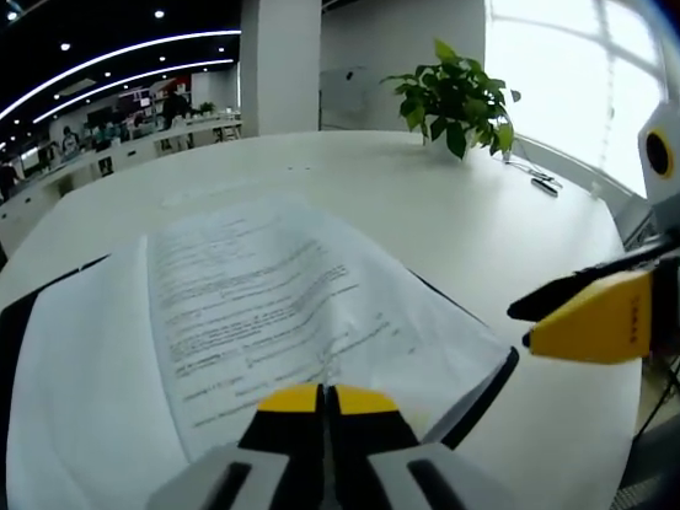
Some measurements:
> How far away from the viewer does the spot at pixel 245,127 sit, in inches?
100.1 inches
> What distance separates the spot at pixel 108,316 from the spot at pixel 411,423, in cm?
22.0 centimeters
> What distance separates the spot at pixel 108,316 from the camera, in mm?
137 millimeters
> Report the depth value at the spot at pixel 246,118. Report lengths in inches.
97.0 inches
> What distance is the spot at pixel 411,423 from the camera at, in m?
0.098 meters
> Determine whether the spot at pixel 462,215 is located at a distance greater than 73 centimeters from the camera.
No
